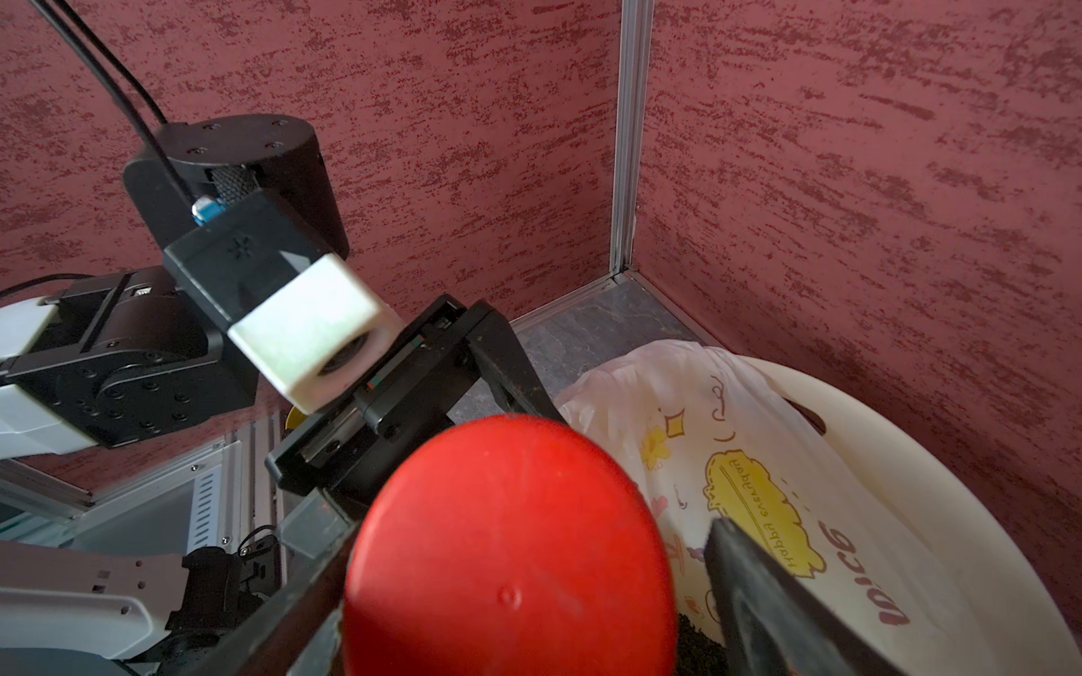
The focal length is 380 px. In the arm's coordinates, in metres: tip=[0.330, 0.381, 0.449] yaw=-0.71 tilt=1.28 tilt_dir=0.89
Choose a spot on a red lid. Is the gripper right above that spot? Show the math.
Red lid: pixel (509, 566)
Where the gripper would land: (537, 547)
Gap right in the picture: about -0.002 m
Gap up in the picture: about -0.011 m
Picture right, in the arm's axes = (cos(yaw), sin(yaw)) = (cos(-0.71), sin(-0.71)) = (0.758, -0.652)
Picture up, in the arm's axes = (-sin(yaw), cos(yaw)) = (0.652, 0.758)
Move = gap right * picture right + gap up * picture up = -0.002 * (0.758, -0.652) + (-0.011) * (0.652, 0.758) = (-0.009, -0.007) m
Target = tip + move = (0.330, 0.381) + (-0.009, -0.007) = (0.321, 0.374) m
Length of the move = sqrt((-0.009)^2 + (-0.007)^2) = 0.011 m
Lined up (within 0.02 m)? 0.011 < 0.02, so yes
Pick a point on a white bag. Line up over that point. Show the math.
White bag: pixel (712, 444)
Where the gripper would land: (537, 547)
Gap right in the picture: about 0.123 m
Gap up in the picture: about 0.130 m
Picture right, in the arm's axes = (cos(yaw), sin(yaw)) = (cos(-0.71), sin(-0.71)) = (0.758, -0.652)
Picture up, in the arm's axes = (-sin(yaw), cos(yaw)) = (0.652, 0.758)
Move = gap right * picture right + gap up * picture up = 0.123 * (0.758, -0.652) + 0.130 * (0.652, 0.758) = (0.178, 0.018) m
Target = tip + move = (0.330, 0.381) + (0.178, 0.018) = (0.508, 0.399) m
Length of the move = sqrt(0.178^2 + 0.018^2) = 0.179 m
Lined up already (within 0.02 m)? 0.179 >= 0.02, so no
